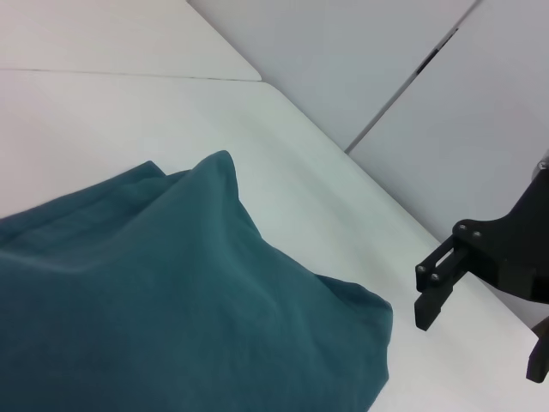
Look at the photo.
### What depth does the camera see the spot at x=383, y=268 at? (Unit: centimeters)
59.4 cm

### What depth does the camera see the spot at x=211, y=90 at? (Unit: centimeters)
66.8 cm

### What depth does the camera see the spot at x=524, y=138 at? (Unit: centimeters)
70.7 cm

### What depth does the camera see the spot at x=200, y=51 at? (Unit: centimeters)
74.8 cm

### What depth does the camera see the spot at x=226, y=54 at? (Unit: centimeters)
81.7 cm

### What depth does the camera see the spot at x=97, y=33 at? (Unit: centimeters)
57.8 cm

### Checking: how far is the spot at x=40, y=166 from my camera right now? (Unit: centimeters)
36.4 cm

